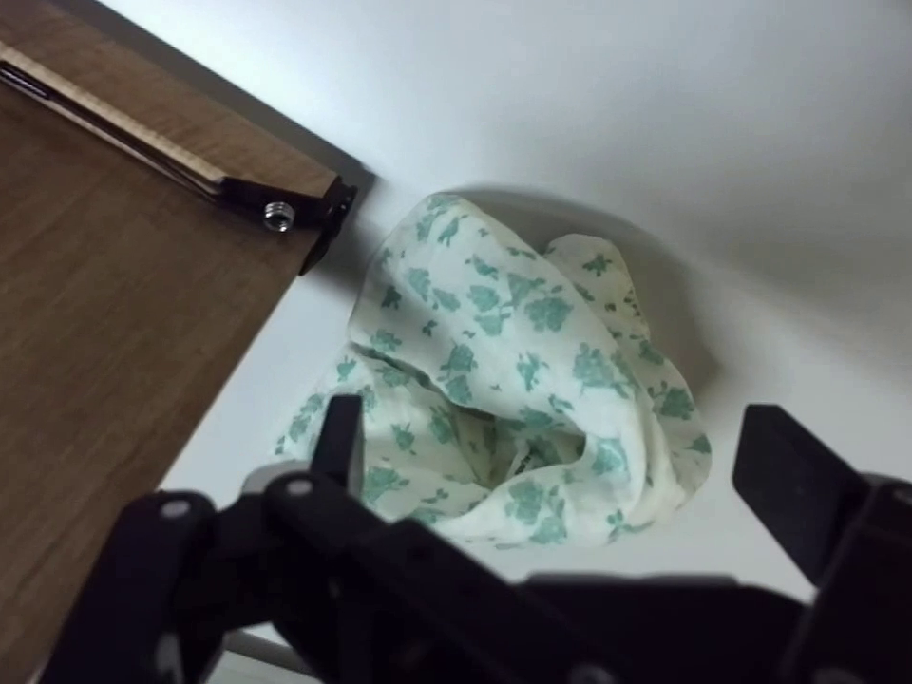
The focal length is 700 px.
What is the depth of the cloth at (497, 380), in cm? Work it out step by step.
True size ≈ 16.0 cm
Edges: (355, 305), (698, 486)
Size in pixels = √((698 − 355)² + (486 − 305)²) = 388 px
Distance = focal length × true size ÷ size in pixels = 700 × 16.0 ÷ 388 = 28.9 cm
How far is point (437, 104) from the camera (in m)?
0.29
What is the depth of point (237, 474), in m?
0.36
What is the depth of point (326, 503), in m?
0.11
